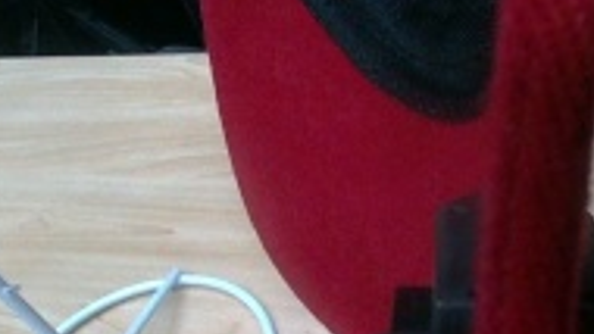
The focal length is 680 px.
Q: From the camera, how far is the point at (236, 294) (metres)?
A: roughly 0.356 metres
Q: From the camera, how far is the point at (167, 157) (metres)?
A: roughly 0.479 metres
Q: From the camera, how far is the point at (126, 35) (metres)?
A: roughly 1.704 metres
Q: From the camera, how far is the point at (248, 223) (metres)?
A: roughly 0.400 metres
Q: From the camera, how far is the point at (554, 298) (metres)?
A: roughly 0.057 metres
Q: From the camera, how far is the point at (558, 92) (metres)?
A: roughly 0.052 metres
